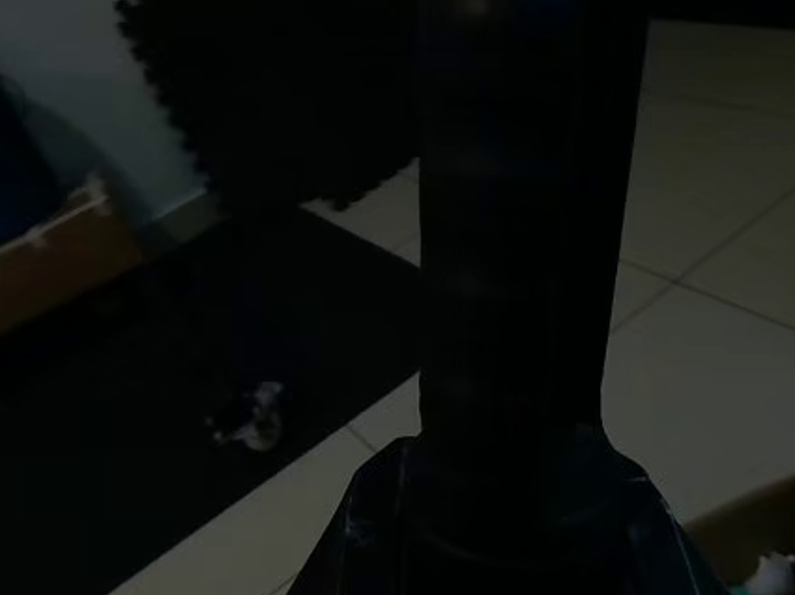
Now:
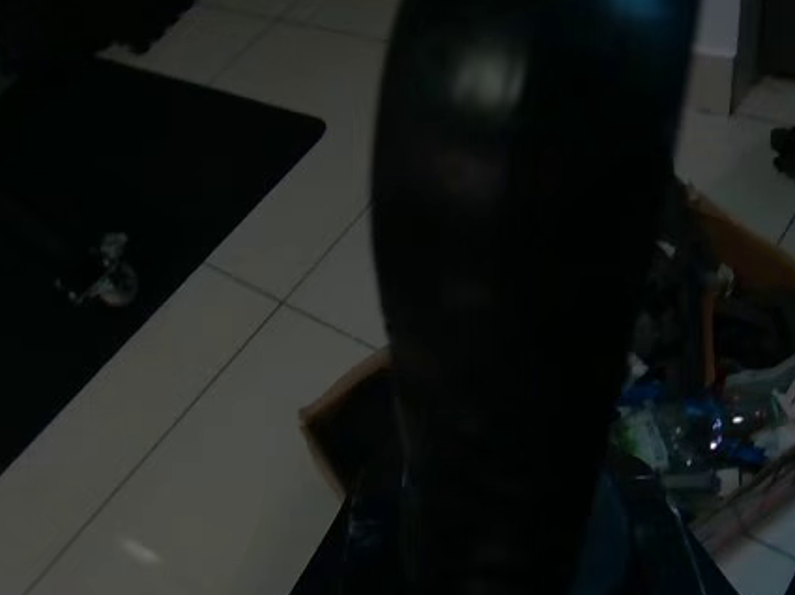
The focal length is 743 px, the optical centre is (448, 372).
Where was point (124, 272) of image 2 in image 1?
[271, 420]
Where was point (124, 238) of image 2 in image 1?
[279, 388]
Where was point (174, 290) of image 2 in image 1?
[312, 449]
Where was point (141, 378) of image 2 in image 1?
[259, 533]
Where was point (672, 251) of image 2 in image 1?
out of view
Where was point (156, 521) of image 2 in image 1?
out of view
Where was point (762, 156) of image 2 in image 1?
out of view
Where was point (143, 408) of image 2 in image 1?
[252, 566]
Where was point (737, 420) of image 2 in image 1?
out of view
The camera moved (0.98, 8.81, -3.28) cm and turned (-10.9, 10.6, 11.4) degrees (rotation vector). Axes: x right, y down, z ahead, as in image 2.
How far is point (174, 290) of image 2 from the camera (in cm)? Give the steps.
Match in image 1: (312, 449)
Lens distortion: small
With the camera's turn undone = (312, 449) rotated by (10.9, -10.6, -11.4) degrees = (170, 349)
Disparity in y = 349 - 290 = 59 px
Pixels from centre = 349 - 372 = -23 px
Depth = (focal length · move down - pixels from centre · move ahead) / disparity = (743 · 8.81 - (-23) · (-3.28)) / 59 = (6545.83 - 75.44) / 59 = 6470.39 / 59 = 109.7 cm
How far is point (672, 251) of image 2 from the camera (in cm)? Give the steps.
Match in image 1: out of view, so can't triangulate
Depth by eye ≈ 71.2 cm
